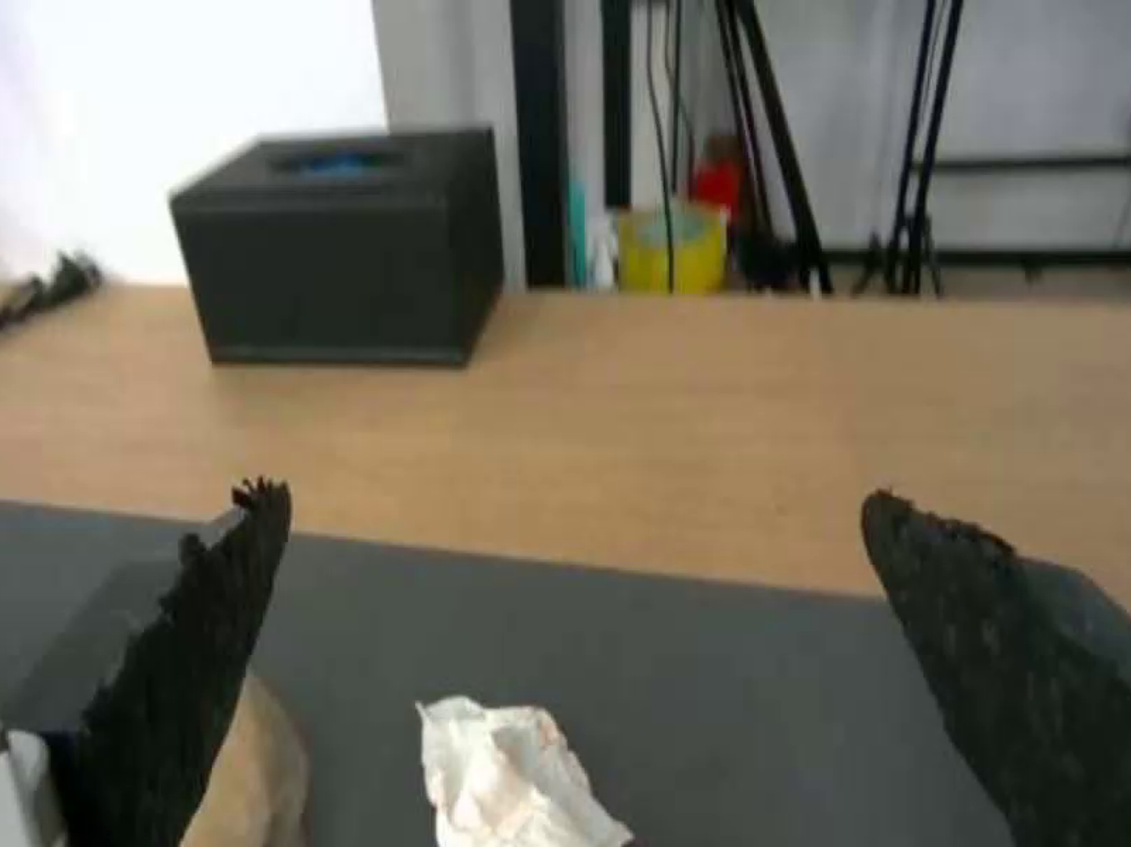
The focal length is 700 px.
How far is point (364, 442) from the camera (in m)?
0.421
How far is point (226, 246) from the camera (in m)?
0.462
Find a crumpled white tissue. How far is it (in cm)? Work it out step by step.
Location: (531, 832)
Edge pixels: (435, 835), (612, 816)
Size in pixels = sqrt((612 - 435)^2 + (835 - 816)^2) = 178 px
True size: about 5.7 cm
Depth = focal length * true size / size in pixels = 700 * 5.7 / 178 = 22.4 cm
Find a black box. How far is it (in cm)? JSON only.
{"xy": [340, 239], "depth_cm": 44.1}
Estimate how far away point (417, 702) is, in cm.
28.9
